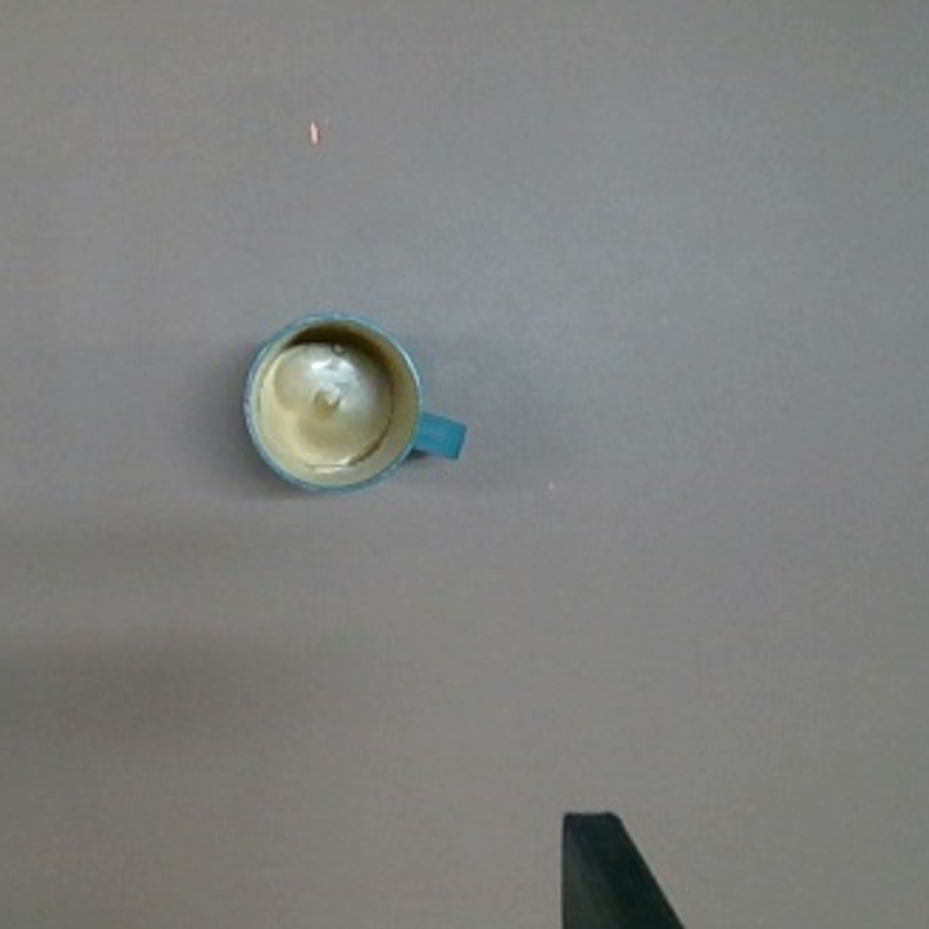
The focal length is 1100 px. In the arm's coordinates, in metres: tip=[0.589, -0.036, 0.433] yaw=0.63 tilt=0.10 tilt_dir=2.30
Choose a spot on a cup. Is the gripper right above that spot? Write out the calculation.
Cup: at (335, 406)
Going straight down, the gripper lands at: (294, 532)
Error right in the image ≈ 0.023 m
Error up in the image ≈ 0.069 m
Image right, in the arm's axes = (cos(yaw), sin(yaw)) = (cos(0.63), sin(0.63)) = (0.808, 0.589)
Image up, in the arm's axes = (-sin(yaw), cos(yaw)) = (-0.589, 0.808)
Move = error right × image right + error up × image up = 0.023 × (0.808, 0.589) + 0.069 × (-0.589, 0.808) = (-0.022, 0.069) m
Target = tip + move = (0.589, -0.036) + (-0.022, 0.069) = (0.567, 0.033) m
Length of the move = √((-0.022)² + 0.069²) = 0.072 m
Lined up (within 0.02 m)? 0.072 ≥ 0.02, so no
